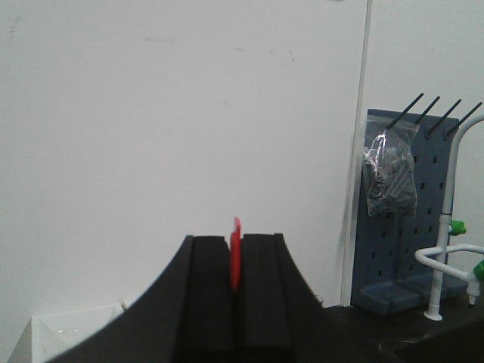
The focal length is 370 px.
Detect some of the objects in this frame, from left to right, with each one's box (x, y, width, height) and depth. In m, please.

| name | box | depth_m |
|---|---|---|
| dark blue pegboard rack | [352, 116, 114, 199] | 1.142 |
| clear plastic bag | [363, 116, 56, 100] | 1.018 |
| green plastic knob | [450, 221, 17, 15] | 1.026 |
| green plastic knob | [473, 260, 11, 21] | 0.812 |

